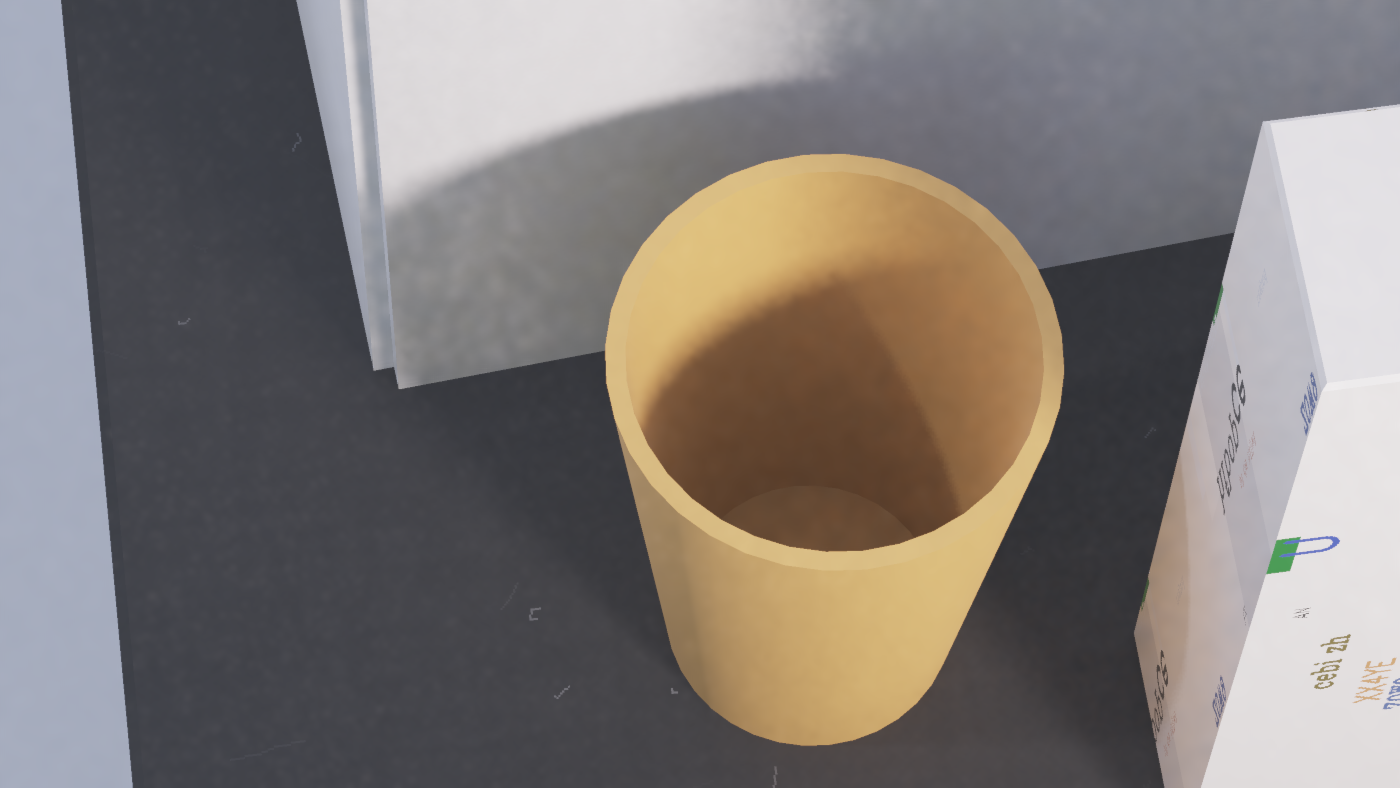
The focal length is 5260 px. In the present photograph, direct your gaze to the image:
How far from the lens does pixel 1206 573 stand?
79.5 centimetres

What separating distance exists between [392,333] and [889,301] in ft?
0.31

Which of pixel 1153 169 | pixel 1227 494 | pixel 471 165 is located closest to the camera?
pixel 1227 494

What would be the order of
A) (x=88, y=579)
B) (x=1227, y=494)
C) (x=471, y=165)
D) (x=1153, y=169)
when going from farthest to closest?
1. (x=88, y=579)
2. (x=1153, y=169)
3. (x=471, y=165)
4. (x=1227, y=494)

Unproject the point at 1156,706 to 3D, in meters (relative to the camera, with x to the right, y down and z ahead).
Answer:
(0.074, 0.051, 0.859)

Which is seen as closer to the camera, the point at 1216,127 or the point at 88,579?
the point at 1216,127

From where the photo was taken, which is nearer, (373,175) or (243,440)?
(373,175)

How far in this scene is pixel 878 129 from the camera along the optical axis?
83.9 cm

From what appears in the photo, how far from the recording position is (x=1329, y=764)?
82.4 cm

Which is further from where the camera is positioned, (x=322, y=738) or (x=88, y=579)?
(x=88, y=579)

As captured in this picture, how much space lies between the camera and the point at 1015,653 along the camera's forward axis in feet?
2.86

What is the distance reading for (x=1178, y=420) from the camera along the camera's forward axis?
0.89 m

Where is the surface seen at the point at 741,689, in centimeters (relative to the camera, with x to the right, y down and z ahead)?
(0.7, 4.7, 84.2)

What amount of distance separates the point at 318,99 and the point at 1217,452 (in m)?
0.20

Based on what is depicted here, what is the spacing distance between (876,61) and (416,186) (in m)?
0.07

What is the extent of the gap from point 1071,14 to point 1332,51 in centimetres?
5.5

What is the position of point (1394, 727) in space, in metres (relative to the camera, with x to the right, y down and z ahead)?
(0.107, 0.052, 0.813)

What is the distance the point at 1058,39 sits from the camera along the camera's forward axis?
2.702 feet

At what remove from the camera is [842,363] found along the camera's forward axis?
84.4 cm

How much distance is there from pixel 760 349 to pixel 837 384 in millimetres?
19

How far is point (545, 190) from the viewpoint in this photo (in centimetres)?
83.3

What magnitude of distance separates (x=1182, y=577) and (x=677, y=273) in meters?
0.09

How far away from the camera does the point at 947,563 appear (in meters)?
0.78
